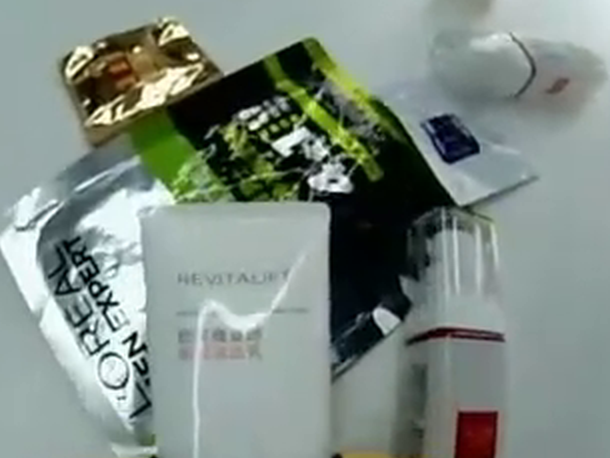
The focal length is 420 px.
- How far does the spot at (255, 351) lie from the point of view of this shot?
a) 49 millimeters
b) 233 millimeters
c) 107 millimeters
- c
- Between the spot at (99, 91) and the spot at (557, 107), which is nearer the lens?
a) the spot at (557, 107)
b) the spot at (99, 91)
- b
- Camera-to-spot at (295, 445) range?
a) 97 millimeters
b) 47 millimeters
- a
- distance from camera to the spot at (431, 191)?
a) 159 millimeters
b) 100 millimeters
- a
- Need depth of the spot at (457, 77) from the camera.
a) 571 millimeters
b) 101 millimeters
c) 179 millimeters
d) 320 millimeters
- c
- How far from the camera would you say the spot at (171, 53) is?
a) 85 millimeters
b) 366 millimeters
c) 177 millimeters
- c
